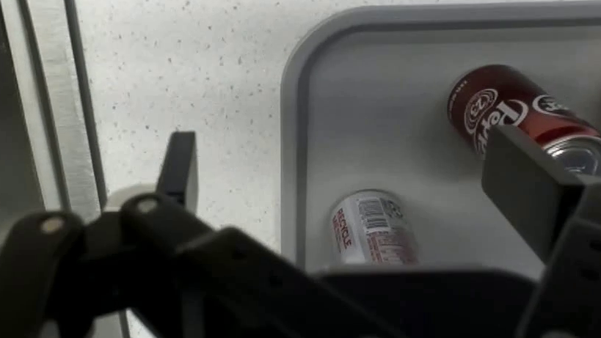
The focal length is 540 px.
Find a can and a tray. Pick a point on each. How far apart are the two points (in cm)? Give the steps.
Can: at (373, 237), depth ~ 35.7 cm
Tray: at (377, 63), depth ~ 36.8 cm
Difference in the image plane ~ 11.6 cm
Depth difference = 36.8 - 35.7 = 1.1 cm
Total distance = sqrt(difference in the image plane**2 + depth difference**2) = sqrt(11.6**2 + 1.1**2) = 11.7 cm
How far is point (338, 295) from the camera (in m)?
0.080
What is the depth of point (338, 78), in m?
0.371
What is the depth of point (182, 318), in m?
0.100
